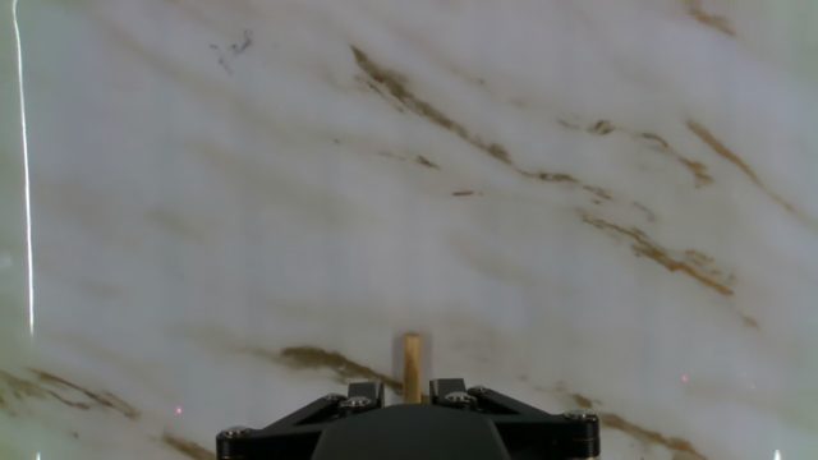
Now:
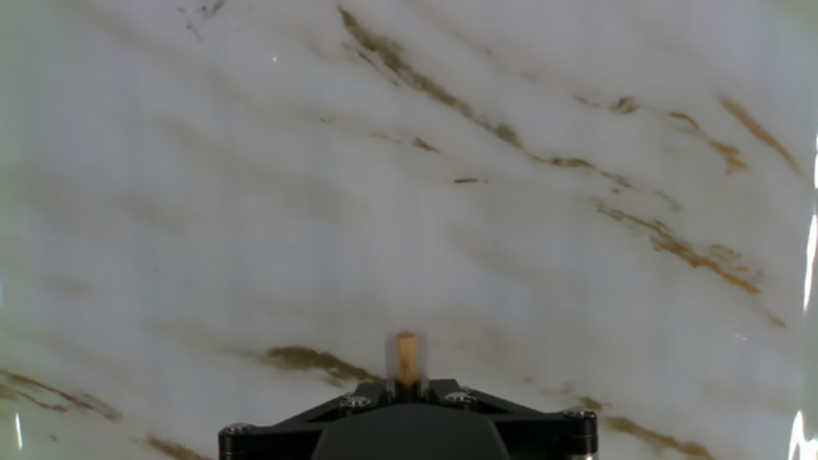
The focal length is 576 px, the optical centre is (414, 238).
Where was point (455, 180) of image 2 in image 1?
[453, 193]
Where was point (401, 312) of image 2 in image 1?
[405, 314]
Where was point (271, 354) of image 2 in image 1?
[284, 354]
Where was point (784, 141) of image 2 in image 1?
[745, 158]
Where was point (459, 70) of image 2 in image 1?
[456, 97]
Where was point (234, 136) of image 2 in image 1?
[257, 153]
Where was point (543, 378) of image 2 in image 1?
[537, 378]
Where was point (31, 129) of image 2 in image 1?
[76, 147]
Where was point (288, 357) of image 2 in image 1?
[299, 356]
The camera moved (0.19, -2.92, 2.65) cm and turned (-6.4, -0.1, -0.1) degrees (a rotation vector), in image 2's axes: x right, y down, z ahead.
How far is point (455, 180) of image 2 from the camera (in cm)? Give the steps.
In image 1: (453, 193)
Lens distortion: small
With the camera's turn undone = (453, 193) rotated by (6.4, 0.1, 0.1) degrees = (455, 127)
Disparity in y = 127 − 180 = -53 px
Pixels from centre = 127 − 238 = -111 px
Depth = (focal length × move down − pixels from centre × move ahead) / disparity = (576 × (-2.92) − (-111) × 2.65) / (-53) = (-1681.92 − (-294.15)) / (-53) = -1387.77 / (-53) = 26.2 cm
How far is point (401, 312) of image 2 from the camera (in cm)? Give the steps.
In image 1: (405, 314)
Lens distortion: small
With the camera's turn undone = (405, 314) rotated by (6.4, 0.1, 0.1) degrees = (406, 249)
Disparity in y = 249 − 312 = -63 px
Pixels from centre = 249 − 238 = 11 px
Depth = (focal length × move down − pixels from centre × move ahead) / disparity = (576 × (-2.92) − 11 × 2.65) / (-63) = (-1681.92 − 29.15) / (-63) = -1711.07 / (-63) = 27.2 cm
